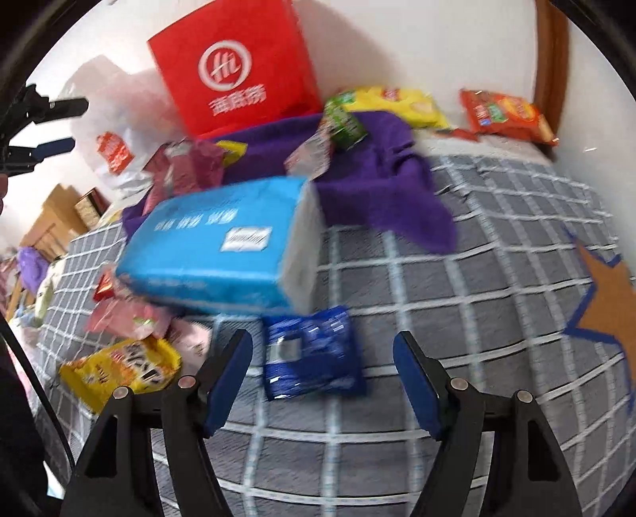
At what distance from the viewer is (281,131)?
32.0cm

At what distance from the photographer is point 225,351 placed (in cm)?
9.0

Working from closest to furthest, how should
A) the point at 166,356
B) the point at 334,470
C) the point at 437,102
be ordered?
the point at 334,470 < the point at 166,356 < the point at 437,102

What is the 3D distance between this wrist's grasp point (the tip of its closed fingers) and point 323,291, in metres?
0.042

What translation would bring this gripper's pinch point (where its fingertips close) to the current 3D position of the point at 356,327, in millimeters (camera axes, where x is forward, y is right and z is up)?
(15, 19, 2)

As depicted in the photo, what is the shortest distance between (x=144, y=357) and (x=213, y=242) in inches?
3.31

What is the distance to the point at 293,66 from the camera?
245 millimetres

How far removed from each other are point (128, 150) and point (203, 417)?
0.477 m

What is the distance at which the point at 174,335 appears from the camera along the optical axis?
15.3 centimetres

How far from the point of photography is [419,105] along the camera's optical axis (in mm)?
293

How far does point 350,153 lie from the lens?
0.263 meters

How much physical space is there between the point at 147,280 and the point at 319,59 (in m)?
0.428

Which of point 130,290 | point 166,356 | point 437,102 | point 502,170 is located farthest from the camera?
point 437,102

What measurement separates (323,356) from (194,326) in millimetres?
93

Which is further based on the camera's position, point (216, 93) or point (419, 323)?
point (216, 93)

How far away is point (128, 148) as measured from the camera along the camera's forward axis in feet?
0.976

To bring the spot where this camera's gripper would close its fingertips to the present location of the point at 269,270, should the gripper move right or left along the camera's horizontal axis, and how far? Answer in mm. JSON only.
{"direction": "left", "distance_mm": 26}

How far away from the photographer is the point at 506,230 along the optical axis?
6.38 inches

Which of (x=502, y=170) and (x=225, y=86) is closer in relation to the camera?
(x=502, y=170)

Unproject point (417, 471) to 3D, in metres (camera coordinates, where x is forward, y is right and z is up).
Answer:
(0.083, 0.046, -0.098)

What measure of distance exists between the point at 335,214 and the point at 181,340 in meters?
0.150

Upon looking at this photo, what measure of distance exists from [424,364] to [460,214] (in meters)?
0.150

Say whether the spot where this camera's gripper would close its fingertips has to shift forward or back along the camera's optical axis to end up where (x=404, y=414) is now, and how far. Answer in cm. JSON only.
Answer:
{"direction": "back", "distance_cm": 2.1}

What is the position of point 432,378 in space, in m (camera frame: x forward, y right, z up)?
(0.075, 0.039, -0.038)

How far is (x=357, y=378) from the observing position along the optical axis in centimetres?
12.0

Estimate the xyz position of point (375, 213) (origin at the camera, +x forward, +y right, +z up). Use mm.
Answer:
(180, 40, 43)

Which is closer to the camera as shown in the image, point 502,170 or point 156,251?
point 156,251
